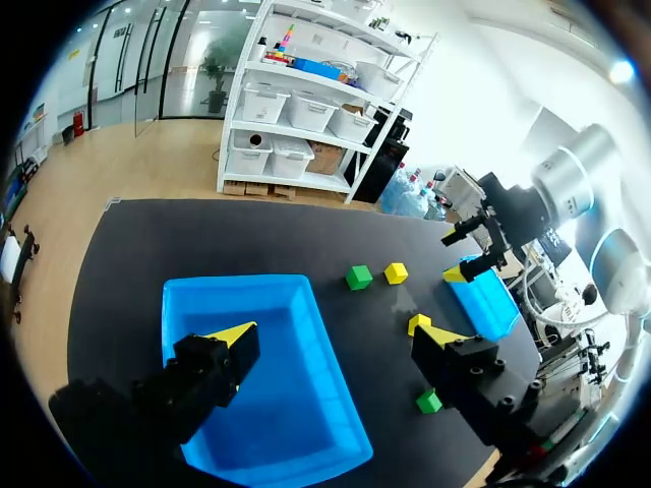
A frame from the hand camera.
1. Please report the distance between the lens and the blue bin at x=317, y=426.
I'd estimate 19.4 centimetres.
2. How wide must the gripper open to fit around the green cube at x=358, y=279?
Probably around 4.1 centimetres.
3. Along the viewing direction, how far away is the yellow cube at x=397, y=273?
Its depth is about 38.9 centimetres.
